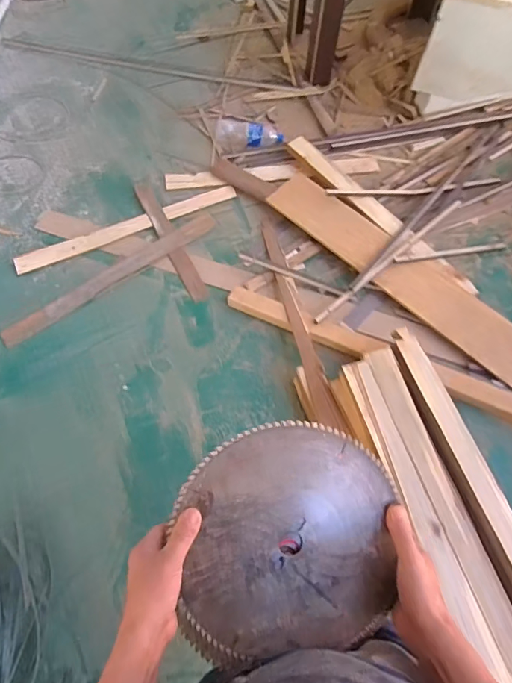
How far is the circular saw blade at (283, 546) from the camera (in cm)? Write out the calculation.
Opposite edges: (270, 422), (270, 660)
Physical size ≈ 28.7 cm
Size in pixels = 660 - 422 = 238 px
Focal length ≈ 440 px
Depth = focal length · physical size / size in pixels = 440 · 28.7 / 238 = 53.1 cm
